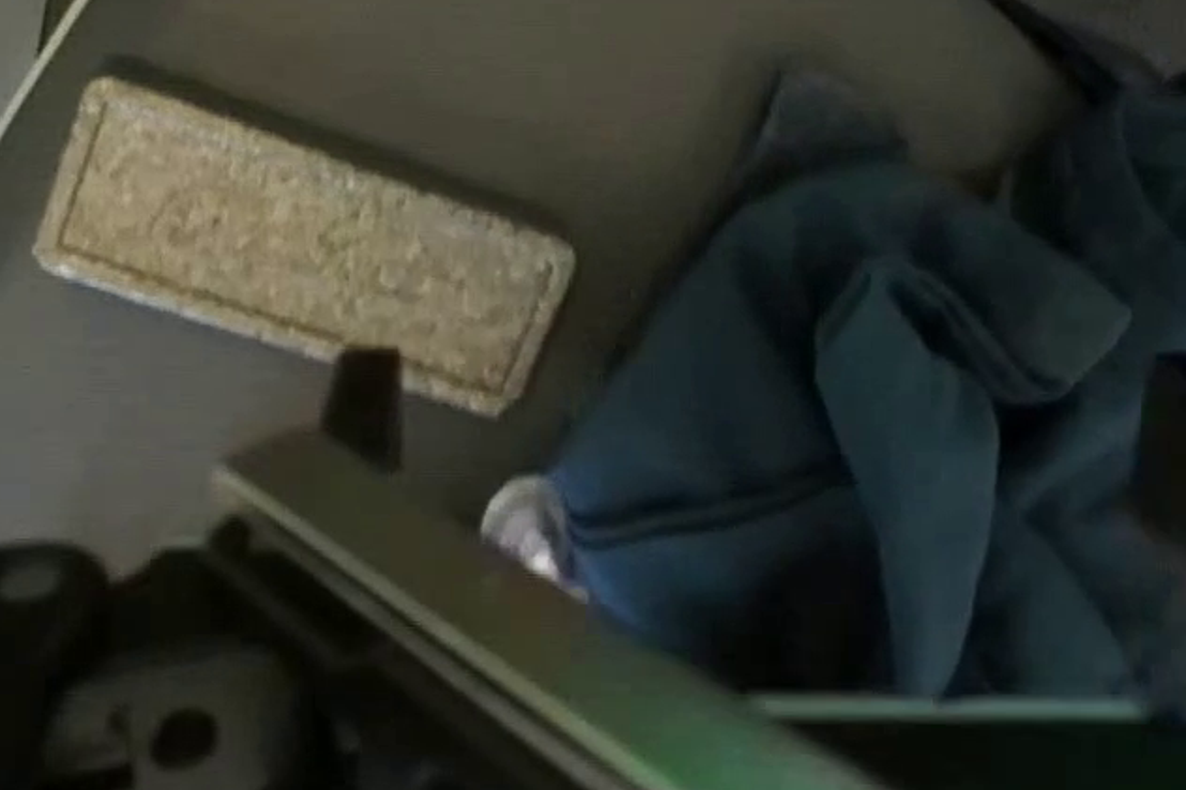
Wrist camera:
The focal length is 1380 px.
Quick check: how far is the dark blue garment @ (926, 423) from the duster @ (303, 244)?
about 15.1 centimetres
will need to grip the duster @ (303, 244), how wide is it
about 5.2 centimetres
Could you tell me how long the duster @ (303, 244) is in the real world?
about 12.4 centimetres
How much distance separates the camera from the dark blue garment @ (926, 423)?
about 30.3 centimetres
